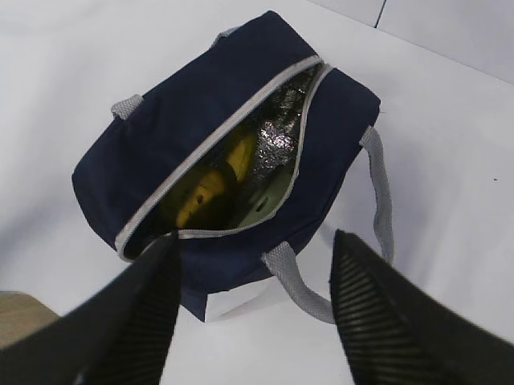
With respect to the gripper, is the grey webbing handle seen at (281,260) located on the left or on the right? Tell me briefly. My answer: right.
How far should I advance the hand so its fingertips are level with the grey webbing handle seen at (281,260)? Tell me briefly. Roughly 10.5 centimetres.
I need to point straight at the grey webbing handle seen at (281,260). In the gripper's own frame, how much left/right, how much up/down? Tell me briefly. You'd move 1.8 centimetres to the right and 7.8 centimetres down.
